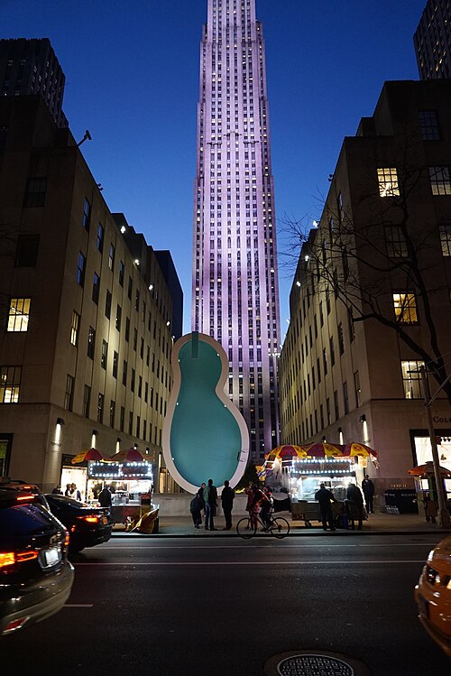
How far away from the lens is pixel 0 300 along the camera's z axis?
28078 mm

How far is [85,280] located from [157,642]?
3074 cm

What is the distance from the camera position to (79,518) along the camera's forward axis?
41.3 feet

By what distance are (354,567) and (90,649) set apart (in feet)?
21.3

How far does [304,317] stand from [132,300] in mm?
21473

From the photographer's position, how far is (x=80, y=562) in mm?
11008

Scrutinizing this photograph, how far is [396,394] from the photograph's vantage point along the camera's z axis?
1119 inches

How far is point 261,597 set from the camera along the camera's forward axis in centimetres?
730

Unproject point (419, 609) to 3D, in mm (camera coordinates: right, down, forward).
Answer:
(1943, 2713, 4535)

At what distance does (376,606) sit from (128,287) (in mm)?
42627

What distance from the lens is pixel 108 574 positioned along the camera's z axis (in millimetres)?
9406

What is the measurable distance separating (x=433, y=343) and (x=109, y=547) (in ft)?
52.0

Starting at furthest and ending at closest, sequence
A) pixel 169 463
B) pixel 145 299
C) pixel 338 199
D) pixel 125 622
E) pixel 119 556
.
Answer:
pixel 145 299 → pixel 338 199 → pixel 169 463 → pixel 119 556 → pixel 125 622

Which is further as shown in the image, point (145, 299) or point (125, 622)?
point (145, 299)

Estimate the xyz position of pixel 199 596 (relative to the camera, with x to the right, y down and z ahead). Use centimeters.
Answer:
(-42, 423, 745)

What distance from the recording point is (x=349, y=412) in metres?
34.3

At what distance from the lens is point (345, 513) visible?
19406 millimetres

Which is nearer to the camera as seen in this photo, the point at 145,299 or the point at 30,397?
the point at 30,397

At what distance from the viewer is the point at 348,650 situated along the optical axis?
197 inches

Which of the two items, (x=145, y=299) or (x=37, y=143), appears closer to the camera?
(x=37, y=143)

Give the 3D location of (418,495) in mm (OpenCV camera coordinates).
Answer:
(9939, 8147, 23422)

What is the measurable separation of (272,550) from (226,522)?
6.80m

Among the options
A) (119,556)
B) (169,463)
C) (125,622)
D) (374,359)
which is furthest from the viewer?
(374,359)
